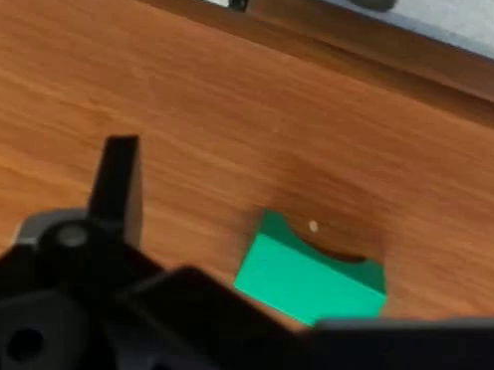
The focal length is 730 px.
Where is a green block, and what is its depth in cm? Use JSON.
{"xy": [314, 286], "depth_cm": 31.8}
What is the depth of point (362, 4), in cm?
25.7
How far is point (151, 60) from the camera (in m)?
0.344
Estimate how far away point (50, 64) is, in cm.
35.5
